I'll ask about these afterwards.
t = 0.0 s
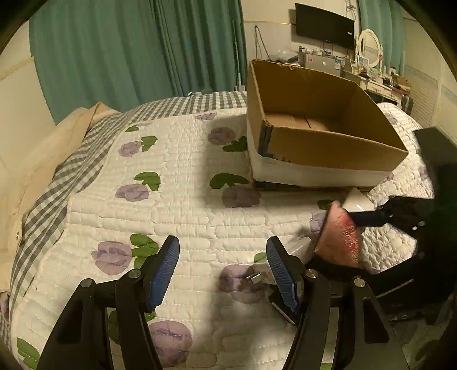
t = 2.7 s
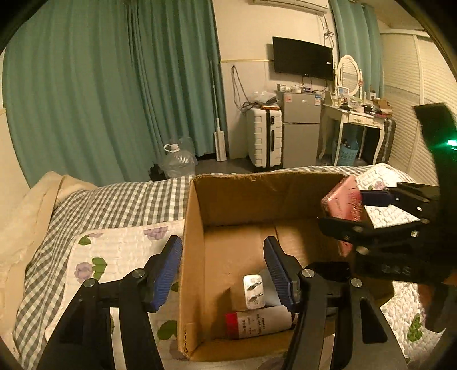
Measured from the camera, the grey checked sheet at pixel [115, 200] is 37.7 cm away.
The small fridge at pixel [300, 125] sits 149.9 cm from the camera.
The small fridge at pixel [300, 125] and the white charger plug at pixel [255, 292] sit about 171.1 cm from each other.
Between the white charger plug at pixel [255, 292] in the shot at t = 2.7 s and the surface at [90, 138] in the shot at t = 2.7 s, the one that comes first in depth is the white charger plug at pixel [255, 292] in the shot at t = 2.7 s.
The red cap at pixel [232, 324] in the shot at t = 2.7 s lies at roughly 16.0 cm from the camera.
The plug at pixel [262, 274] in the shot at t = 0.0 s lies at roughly 14.6 cm from the camera.
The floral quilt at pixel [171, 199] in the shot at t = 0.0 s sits 21.7 cm from the camera.
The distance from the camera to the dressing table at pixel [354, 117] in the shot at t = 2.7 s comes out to 127.9 cm.
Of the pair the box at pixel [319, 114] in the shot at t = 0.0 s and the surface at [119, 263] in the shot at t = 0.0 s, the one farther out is the box at pixel [319, 114] in the shot at t = 0.0 s.
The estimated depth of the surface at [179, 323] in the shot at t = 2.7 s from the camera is 10.0 cm.
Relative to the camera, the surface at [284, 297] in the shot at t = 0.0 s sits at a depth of 7.5 cm.
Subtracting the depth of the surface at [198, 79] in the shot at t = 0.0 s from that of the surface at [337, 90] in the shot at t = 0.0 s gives -155.9 cm.
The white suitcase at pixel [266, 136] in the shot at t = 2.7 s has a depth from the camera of 155.3 cm.
